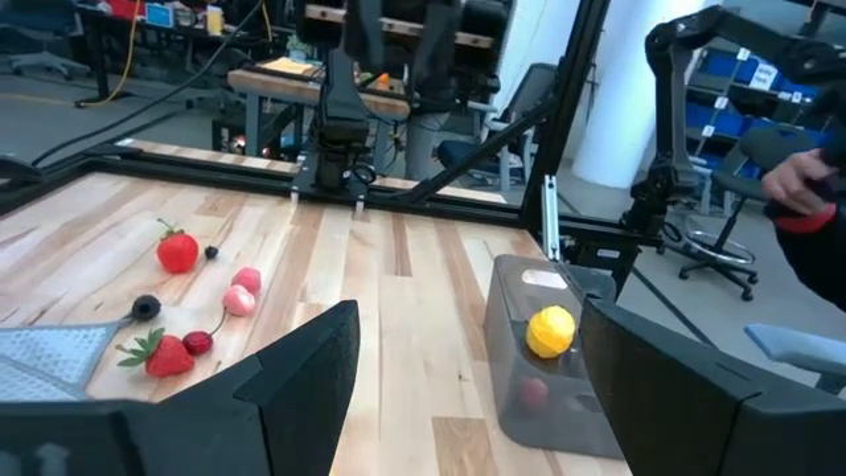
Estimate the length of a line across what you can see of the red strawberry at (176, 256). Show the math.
Real size ≈ 4.7 cm
Endpoints: (175, 273), (179, 231)
Size in pixels = √((179 - 175)² + (273 - 231)²) = 42 px
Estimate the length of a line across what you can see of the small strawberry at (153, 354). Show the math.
Real size ≈ 3.6 cm
Endpoints: (148, 333), (159, 377)
Size in pixels = √((159 - 148)² + (377 - 333)²) = 45 px
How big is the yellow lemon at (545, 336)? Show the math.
Real size ≈ 5.4 cm
Endpoints: (532, 350), (569, 313)
Size in pixels = √((569 - 532)² + (350 - 313)²) = 52 px
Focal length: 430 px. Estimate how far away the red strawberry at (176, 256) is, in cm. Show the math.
Depth = focal length × real size / size in pixels = 430 × 4.7 / 42 = 48.1 cm
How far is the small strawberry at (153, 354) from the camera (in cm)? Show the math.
Depth = focal length × real size / size in pixels = 430 × 3.6 / 45 = 34.4 cm
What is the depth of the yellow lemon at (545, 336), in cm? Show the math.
Depth = focal length × real size / size in pixels = 430 × 5.4 / 52 = 44.7 cm
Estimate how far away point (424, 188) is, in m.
0.766
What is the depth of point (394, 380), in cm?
39.1
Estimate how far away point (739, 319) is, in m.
2.708
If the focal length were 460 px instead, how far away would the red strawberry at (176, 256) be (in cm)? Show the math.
Depth = focal length × real size / size in pixels = 460 × 4.7 / 42 = 51.5 cm
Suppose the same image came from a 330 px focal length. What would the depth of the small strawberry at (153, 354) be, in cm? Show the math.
Depth = focal length × real size / size in pixels = 330 × 3.6 / 45 = 26.4 cm
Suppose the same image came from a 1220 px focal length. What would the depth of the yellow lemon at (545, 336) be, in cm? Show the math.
Depth = focal length × real size / size in pixels = 1220 × 5.4 / 52 = 126.7 cm
